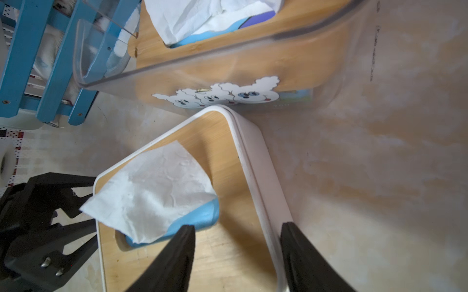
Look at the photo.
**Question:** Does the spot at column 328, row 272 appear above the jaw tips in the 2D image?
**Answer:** No.

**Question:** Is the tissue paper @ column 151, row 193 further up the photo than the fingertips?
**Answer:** Yes.

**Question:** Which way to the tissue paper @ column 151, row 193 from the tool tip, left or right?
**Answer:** Left.

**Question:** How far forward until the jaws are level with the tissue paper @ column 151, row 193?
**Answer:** 16 millimetres.

